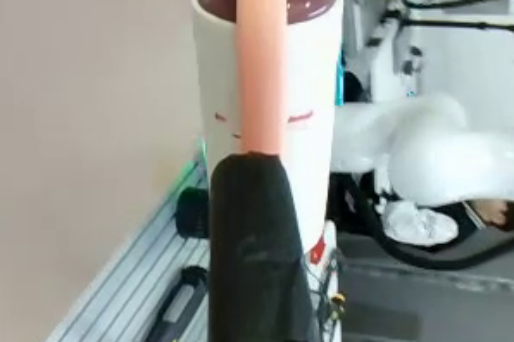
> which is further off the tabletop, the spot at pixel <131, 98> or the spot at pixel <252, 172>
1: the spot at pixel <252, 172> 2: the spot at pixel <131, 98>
1
